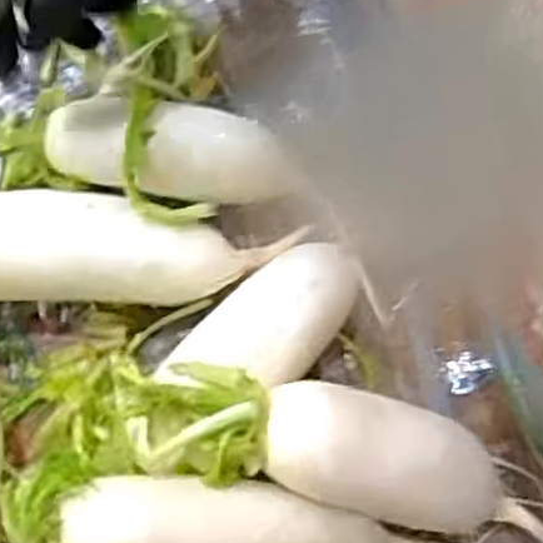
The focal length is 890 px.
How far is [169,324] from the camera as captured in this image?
1.662 ft

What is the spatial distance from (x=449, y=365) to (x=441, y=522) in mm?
83

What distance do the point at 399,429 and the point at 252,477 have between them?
0.077m

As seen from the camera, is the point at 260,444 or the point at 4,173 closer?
the point at 260,444

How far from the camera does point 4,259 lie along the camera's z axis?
1.484ft

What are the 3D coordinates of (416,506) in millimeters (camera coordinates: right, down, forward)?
(73, 120, 459)

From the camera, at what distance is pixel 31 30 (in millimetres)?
410

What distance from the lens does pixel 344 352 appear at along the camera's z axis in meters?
0.507

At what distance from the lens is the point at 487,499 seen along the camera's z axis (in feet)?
1.553

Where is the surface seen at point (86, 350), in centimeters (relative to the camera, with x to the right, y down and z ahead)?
(-10.5, 4.5, 50.1)

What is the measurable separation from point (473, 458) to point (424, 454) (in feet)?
0.110

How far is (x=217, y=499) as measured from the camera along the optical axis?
0.424 meters

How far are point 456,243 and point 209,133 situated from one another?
150mm

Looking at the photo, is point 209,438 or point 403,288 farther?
point 403,288

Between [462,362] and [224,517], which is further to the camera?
[462,362]

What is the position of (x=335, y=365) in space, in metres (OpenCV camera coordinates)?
(0.036, 0.054, 0.506)

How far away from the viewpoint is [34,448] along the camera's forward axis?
500 mm

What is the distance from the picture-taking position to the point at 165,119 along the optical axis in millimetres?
461

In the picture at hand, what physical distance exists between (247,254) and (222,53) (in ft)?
0.390

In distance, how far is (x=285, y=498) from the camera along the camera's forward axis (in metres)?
0.437
